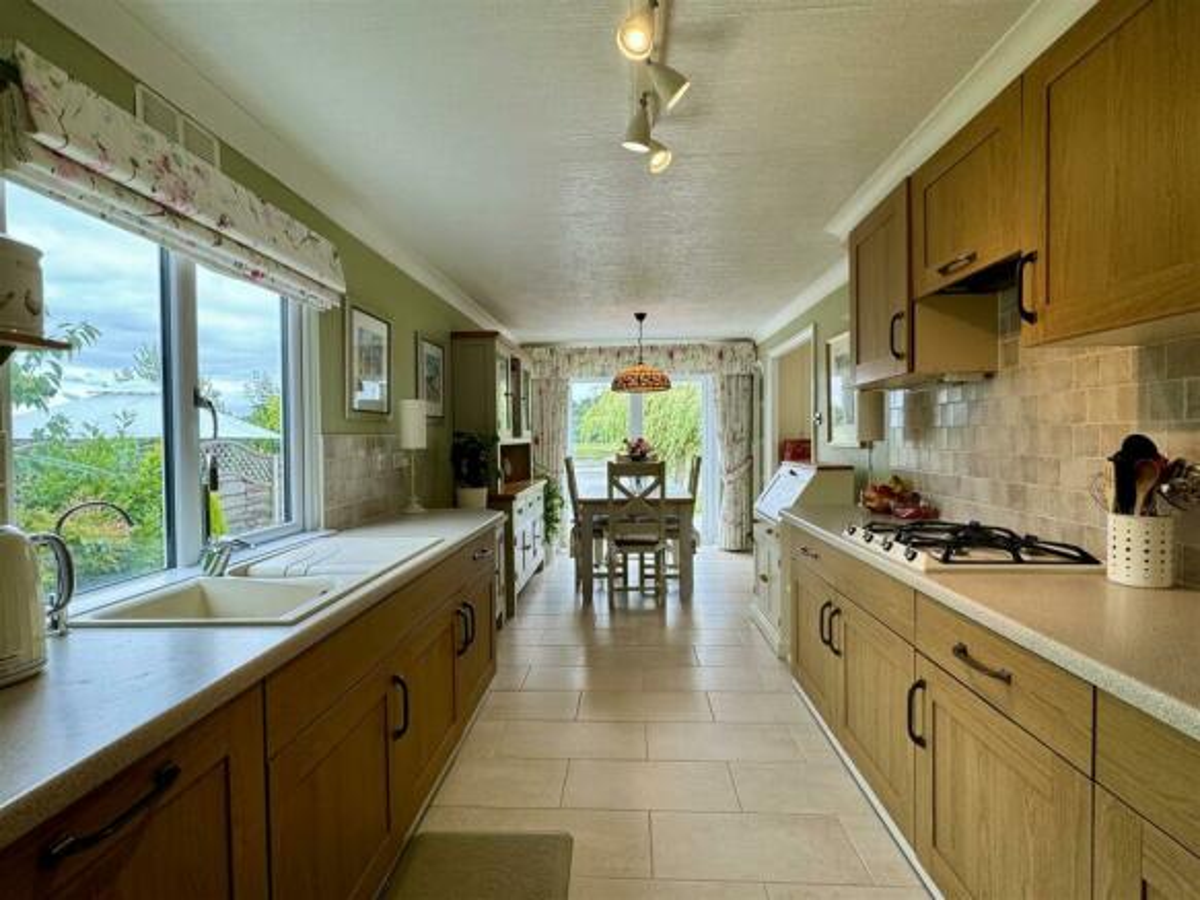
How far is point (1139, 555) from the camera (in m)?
1.428
